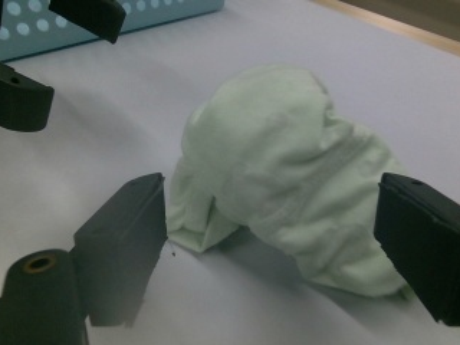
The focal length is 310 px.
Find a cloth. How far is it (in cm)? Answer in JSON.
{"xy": [283, 180], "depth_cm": 12.0}
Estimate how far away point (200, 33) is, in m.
0.318
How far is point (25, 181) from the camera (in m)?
0.174
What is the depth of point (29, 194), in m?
0.168
